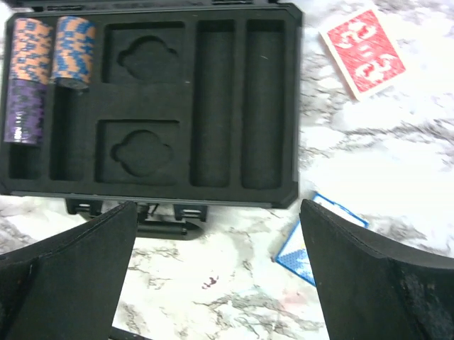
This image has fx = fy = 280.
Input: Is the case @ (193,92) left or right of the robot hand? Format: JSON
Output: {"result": "left"}
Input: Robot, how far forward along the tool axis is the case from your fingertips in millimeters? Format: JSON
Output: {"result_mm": 166}
